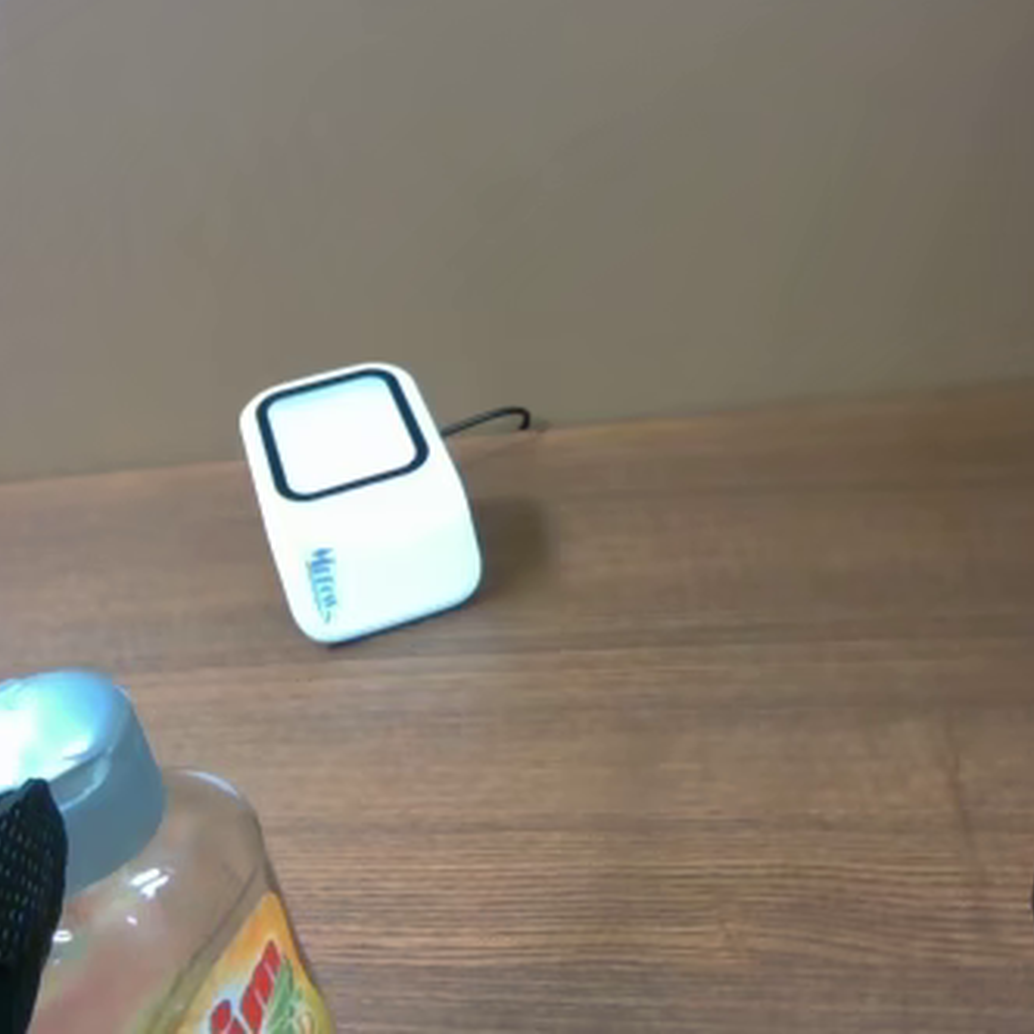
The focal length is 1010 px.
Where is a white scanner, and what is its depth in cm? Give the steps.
Location: (362, 502)
Endpoints: (265, 528), (452, 470)
Span in pixels = √((452 − 265)² + (528 − 470)²) = 196 px
Actual span ≈ 8.8 cm
Distance = focal length × actual span / span in pixels = 1010 × 8.8 / 196 = 45.3 cm
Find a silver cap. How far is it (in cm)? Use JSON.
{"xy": [51, 727], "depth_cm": 16.0}
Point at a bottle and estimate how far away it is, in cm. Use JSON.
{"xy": [175, 957], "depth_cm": 16.9}
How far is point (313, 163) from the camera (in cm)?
57.5
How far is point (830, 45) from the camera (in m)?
0.516
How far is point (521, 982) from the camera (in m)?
0.290
